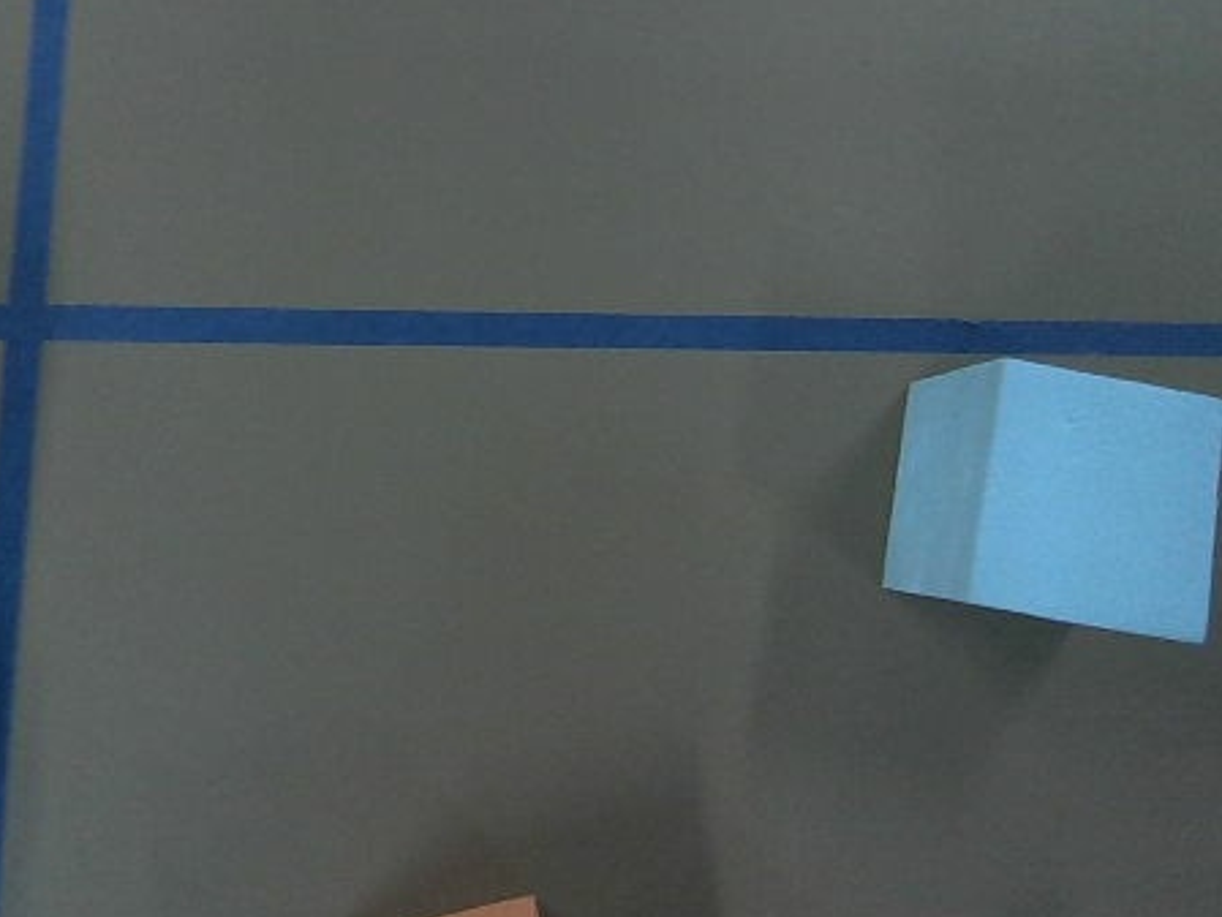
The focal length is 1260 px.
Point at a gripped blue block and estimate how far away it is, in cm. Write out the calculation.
Location: (1057, 488)
Edge pixels: (900, 467), (1214, 519)
Size in pixels = √((1214 - 900)² + (519 - 467)²) = 318 px
Physical size ≈ 8.0 cm
Distance from the camera = focal length × physical size / size in pixels = 1260 × 8.0 / 318 = 31.7 cm
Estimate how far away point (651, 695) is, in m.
0.347
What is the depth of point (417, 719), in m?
0.341
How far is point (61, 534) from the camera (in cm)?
34.0
